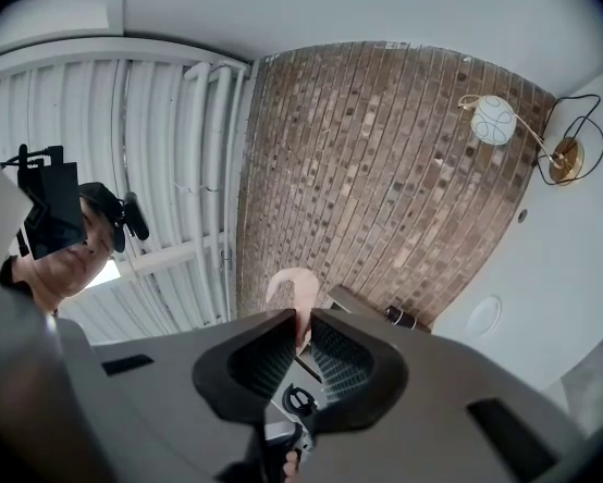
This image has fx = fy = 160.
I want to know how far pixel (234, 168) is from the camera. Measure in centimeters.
Approx. 134.6 centimeters
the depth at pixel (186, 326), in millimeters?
Approx. 2315 millimeters
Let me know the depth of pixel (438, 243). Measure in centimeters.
Approx. 60.2 centimeters
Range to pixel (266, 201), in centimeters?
Approx. 126.1 centimeters
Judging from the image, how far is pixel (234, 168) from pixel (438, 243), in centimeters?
Approx. 157.2 centimeters
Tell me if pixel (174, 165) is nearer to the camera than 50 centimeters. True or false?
False
